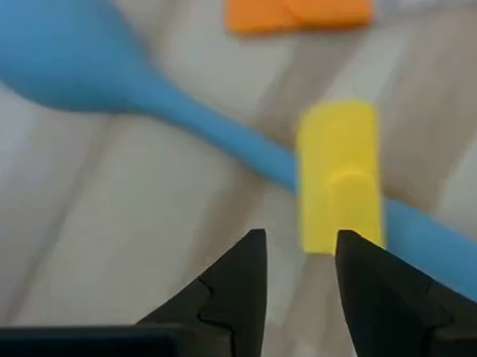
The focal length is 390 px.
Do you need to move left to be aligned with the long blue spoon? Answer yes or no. yes
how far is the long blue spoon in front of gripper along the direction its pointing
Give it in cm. 7.4 centimeters
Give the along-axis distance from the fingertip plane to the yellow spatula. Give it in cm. 4.1 centimeters
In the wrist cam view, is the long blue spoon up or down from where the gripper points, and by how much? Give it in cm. 5.8 centimeters up
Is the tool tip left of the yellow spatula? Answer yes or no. yes
